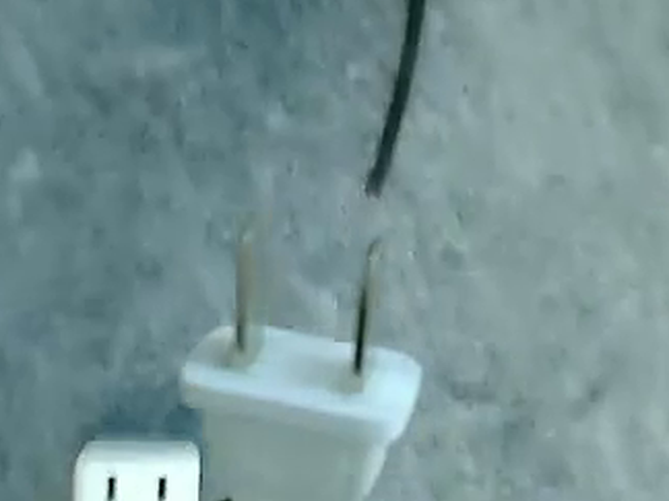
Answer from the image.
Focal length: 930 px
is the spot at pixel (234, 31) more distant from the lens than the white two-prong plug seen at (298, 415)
Yes.
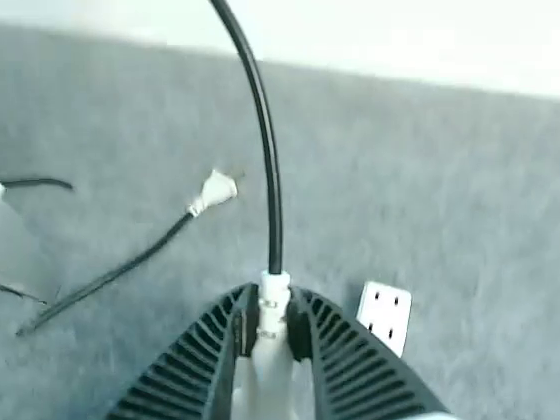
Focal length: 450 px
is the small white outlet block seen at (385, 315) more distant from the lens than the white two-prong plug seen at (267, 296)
Yes.
